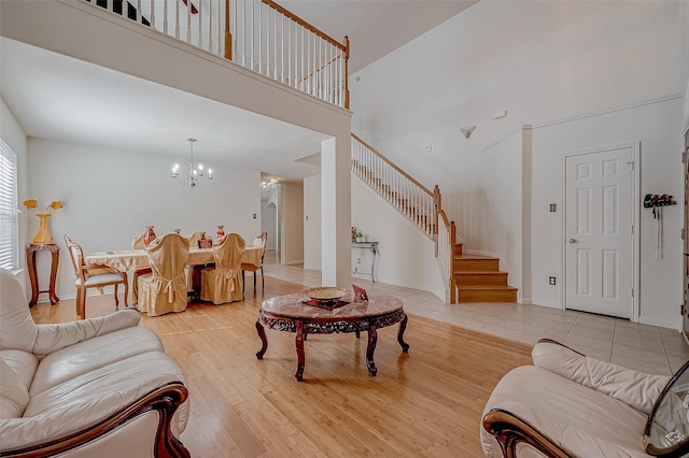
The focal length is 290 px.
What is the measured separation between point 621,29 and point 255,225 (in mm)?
7365

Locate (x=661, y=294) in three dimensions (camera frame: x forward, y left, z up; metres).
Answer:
(3.42, -3.80, -0.78)

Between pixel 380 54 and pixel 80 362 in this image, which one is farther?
pixel 380 54

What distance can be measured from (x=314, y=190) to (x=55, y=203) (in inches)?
200

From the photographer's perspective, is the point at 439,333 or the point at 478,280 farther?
the point at 478,280

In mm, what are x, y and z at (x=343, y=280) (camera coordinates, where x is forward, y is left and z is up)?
(4270, 8, -765)

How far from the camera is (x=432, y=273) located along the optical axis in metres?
5.14

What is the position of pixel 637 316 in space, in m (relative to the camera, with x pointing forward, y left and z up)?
(3.55, -3.65, -1.09)

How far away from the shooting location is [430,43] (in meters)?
6.60

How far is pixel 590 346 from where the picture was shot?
9.39ft

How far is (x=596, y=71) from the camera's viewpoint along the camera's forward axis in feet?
13.8

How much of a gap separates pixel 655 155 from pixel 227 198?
23.7ft

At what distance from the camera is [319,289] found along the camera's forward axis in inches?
110

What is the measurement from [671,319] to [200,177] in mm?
7896

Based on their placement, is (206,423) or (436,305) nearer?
(206,423)

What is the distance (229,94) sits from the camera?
3.17 m

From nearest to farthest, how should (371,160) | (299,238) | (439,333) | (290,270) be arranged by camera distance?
(439,333)
(371,160)
(290,270)
(299,238)

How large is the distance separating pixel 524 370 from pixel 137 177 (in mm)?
6521

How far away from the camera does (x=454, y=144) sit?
241 inches

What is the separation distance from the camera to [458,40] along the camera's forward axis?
239 inches

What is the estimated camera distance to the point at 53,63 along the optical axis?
2424 millimetres

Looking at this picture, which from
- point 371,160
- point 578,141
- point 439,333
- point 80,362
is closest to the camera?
point 80,362

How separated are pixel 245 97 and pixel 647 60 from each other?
17.1 ft
